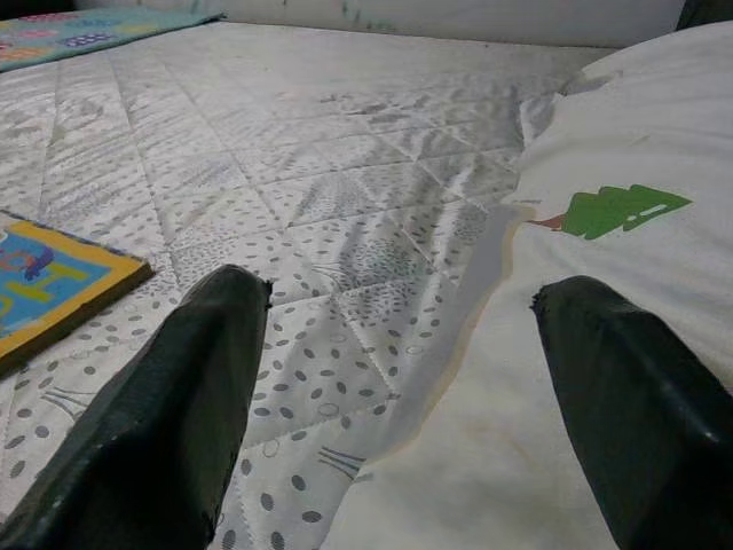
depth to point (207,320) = 0.072 m
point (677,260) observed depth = 0.148 m
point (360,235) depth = 0.419 m
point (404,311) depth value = 0.339 m
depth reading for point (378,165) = 0.548 m
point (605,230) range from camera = 0.175 m
